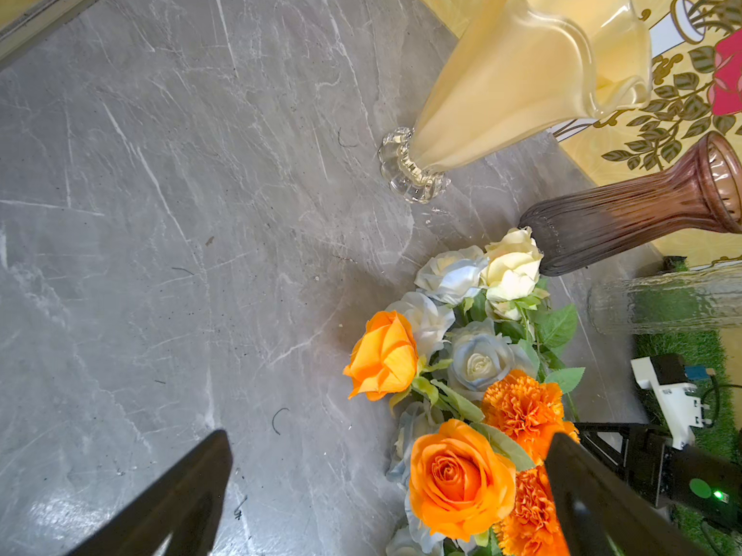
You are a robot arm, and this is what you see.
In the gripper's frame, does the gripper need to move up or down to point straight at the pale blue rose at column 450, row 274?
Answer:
down
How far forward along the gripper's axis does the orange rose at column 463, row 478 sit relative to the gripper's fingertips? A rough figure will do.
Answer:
approx. 7 cm
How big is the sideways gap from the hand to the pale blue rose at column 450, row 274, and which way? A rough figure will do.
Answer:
7 cm right
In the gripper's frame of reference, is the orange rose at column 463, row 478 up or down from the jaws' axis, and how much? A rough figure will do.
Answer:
13 cm down
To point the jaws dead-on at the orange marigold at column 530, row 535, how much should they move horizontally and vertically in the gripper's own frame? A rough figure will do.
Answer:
11 cm right; 18 cm down
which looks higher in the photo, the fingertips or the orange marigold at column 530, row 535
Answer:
the fingertips
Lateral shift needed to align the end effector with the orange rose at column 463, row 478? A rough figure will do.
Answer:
5 cm right
